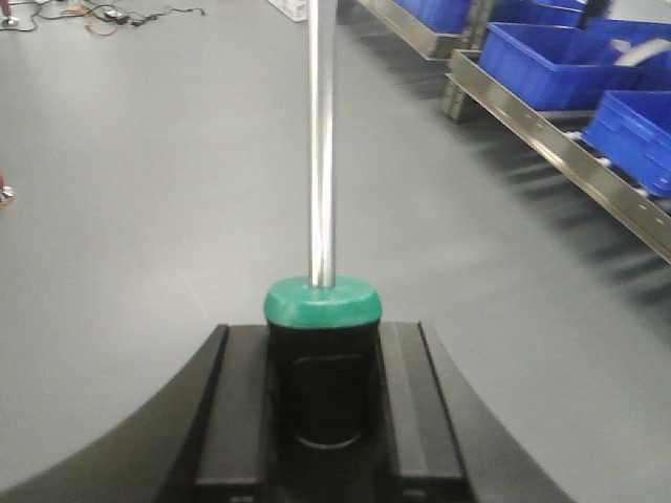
> The spot at pixel x=367, y=217 farther than the spot at pixel x=477, y=471 by (feet)? Leave out the unit.
5.5
> Say the depth of the spot at pixel x=525, y=383. [feet] Leave out the unit.
4.5
> Quick check: how far is the spot at pixel x=263, y=400 from the spot at pixel x=565, y=60 (feet)? Leave out the unit.
7.4
> Judging from the image, how far is the spot at pixel x=288, y=232 from the spot at pixel x=208, y=479 (feet)? Leave out the unit.
5.2
> Depth estimate for the spot at pixel x=263, y=400, please. [feet] Leave out the unit.
0.3
> Can you tell if the spot at pixel x=208, y=479 is closer to the camera than the spot at pixel x=565, y=60? Yes or no?
yes
> i need the depth for the spot at pixel x=288, y=232
[feet] Leave out the unit.
5.4
